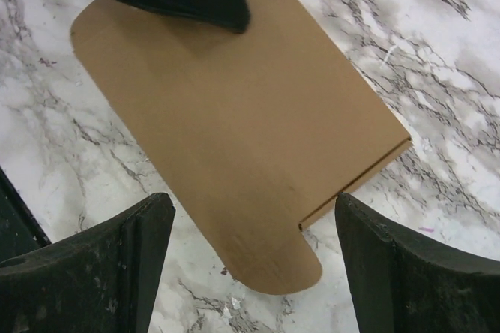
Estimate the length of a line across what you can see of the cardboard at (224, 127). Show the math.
True size ≈ 13.8 cm
Edge pixels: (160, 173), (336, 48)
Size in the image = √((336 - 160)² + (173 - 48)²) = 216 px
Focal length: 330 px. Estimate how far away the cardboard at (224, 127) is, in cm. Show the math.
Distance = focal length × true size / size in the image = 330 × 13.8 / 216 = 21.1 cm
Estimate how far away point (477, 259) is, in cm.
7.2
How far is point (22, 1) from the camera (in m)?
0.271
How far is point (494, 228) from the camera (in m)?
0.248
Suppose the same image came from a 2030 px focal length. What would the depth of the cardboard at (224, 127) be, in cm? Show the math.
Distance = focal length × true size / size in the image = 2030 × 13.8 / 216 = 129.7 cm
